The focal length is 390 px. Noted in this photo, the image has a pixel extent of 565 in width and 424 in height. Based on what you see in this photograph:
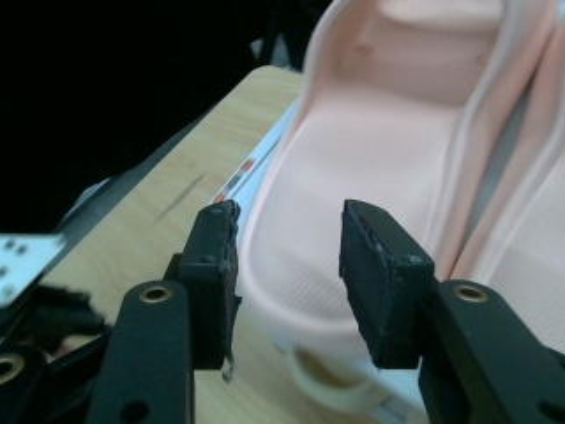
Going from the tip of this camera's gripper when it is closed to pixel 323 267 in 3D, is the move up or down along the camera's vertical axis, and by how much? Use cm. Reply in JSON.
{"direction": "down", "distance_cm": 1.9}

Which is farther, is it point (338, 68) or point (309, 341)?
point (338, 68)

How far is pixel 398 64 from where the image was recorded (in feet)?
0.739

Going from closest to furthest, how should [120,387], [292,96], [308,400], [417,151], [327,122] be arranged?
[120,387] → [417,151] → [327,122] → [308,400] → [292,96]

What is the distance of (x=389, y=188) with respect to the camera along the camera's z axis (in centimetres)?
19.8

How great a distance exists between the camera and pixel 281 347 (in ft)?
1.065

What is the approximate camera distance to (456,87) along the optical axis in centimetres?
21.9

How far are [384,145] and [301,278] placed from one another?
88 millimetres

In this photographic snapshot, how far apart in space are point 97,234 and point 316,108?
0.344 meters

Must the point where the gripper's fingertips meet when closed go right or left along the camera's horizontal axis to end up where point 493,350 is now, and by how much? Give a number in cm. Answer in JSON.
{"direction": "right", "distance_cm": 3.0}

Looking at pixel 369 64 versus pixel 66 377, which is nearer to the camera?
pixel 66 377

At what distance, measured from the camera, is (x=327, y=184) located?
205 millimetres

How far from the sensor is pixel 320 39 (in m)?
0.219

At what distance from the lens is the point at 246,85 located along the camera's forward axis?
556mm

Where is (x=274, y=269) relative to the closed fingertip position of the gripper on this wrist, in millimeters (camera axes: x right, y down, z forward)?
(-6, 21, 73)

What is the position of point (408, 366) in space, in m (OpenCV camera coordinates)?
(0.026, 0.032, 0.081)

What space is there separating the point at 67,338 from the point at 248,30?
4.874ft

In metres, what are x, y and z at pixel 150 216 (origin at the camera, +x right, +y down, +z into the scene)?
(-0.159, 0.005, 0.454)

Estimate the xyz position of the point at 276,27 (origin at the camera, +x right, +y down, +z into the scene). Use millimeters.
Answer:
(-27, -767, 1589)

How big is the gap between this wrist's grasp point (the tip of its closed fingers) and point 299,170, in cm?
10.7

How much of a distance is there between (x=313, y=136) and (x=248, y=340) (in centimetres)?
20.4

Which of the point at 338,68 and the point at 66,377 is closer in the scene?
the point at 66,377

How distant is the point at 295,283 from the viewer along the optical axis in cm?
17.8

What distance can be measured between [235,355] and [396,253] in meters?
0.295

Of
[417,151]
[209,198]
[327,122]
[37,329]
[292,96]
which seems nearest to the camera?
[417,151]

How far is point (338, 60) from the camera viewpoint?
23.0 cm

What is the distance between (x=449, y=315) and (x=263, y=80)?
20.92 inches
